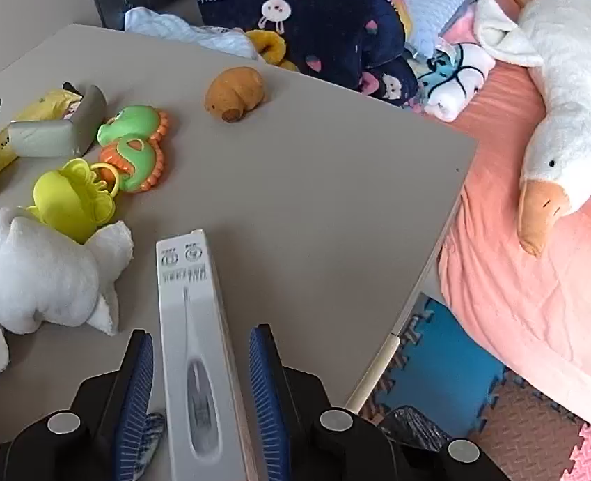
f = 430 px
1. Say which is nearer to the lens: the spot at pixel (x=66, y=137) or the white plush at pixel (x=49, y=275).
The white plush at pixel (x=49, y=275).
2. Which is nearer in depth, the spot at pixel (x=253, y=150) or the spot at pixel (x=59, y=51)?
The spot at pixel (x=253, y=150).
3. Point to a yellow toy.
(x=69, y=199)
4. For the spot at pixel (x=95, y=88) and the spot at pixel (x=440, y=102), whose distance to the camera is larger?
The spot at pixel (x=440, y=102).
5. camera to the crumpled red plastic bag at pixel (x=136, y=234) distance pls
I'd need a view that shows the crumpled red plastic bag, and this one doesn't.
